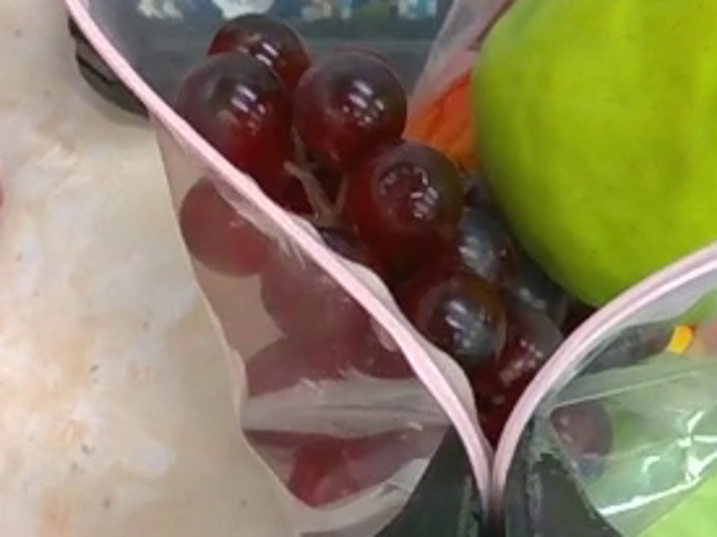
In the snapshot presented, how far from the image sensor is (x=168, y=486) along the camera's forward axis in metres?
0.38

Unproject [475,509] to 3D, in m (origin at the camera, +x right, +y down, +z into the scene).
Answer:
(0.012, 0.024, 0.113)

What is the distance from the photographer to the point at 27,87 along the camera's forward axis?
0.44 m

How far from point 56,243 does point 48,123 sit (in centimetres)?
4.8

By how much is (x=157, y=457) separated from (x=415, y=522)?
292 millimetres

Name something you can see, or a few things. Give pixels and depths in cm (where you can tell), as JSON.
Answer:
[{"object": "green pear", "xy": [671, 63]}, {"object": "purple grapes", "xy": [361, 181], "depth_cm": 19.4}]

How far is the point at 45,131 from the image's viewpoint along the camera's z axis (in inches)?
16.97

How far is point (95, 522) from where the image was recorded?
0.38 metres

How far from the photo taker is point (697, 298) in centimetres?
13.1

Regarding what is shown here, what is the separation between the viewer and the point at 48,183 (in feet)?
1.39

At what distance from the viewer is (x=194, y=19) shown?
396 millimetres

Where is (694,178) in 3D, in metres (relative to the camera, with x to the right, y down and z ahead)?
(0.050, -0.013, 0.163)

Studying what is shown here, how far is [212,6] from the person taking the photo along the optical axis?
0.40 meters
